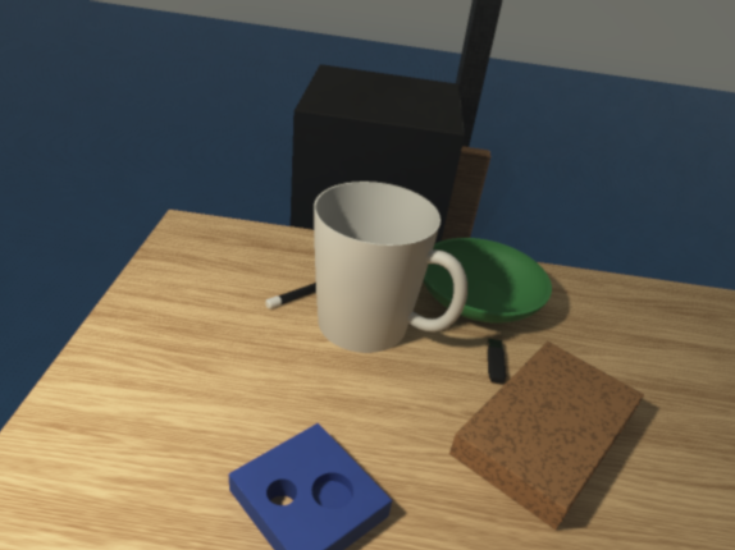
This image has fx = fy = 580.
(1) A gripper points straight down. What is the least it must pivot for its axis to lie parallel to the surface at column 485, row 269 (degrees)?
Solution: 56
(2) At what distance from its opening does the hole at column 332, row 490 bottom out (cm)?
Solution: 0.9
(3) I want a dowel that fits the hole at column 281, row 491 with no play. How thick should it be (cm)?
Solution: 1.8
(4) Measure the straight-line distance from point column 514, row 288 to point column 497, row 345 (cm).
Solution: 8.7
